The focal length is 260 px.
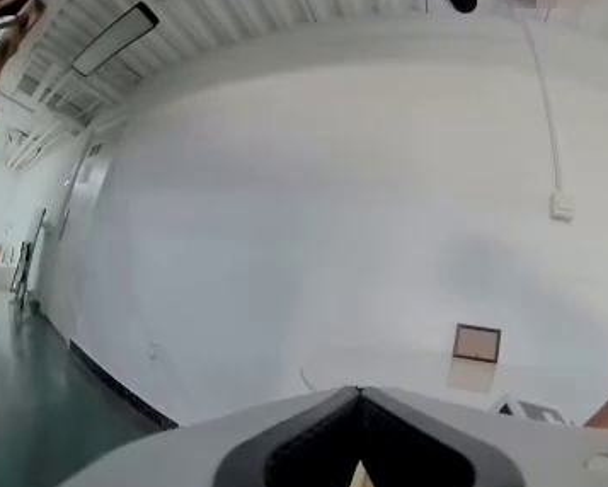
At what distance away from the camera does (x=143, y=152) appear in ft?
6.558

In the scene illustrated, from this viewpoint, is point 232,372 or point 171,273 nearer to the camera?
point 232,372

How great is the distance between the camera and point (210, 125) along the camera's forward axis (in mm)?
1670

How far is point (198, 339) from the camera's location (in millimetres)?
1233

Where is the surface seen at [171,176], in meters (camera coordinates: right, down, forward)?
(-0.906, -0.456, 1.695)

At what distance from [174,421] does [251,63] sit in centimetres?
233.5

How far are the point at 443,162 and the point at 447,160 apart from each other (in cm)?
1.7

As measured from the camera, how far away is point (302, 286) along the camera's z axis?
106.2 centimetres

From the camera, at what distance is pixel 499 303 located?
71.4cm

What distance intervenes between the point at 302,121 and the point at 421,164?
0.682 m

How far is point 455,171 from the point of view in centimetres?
91.0

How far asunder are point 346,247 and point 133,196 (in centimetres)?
174.7

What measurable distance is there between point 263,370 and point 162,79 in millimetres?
2911

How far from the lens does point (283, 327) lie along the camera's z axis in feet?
3.445

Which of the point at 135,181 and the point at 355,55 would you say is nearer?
the point at 355,55

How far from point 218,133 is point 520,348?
1920mm

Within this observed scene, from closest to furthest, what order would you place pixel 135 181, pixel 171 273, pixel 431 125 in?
pixel 431 125
pixel 171 273
pixel 135 181

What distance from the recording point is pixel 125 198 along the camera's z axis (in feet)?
6.333

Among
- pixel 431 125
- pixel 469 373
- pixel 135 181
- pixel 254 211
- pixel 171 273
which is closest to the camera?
pixel 469 373

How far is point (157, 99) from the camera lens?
2235 millimetres

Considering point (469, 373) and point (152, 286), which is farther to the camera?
point (152, 286)

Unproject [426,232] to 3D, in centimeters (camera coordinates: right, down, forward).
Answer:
(46.2, -4.8, 90.0)

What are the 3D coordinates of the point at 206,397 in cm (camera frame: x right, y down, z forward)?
(-49.9, 73.4, 112.7)
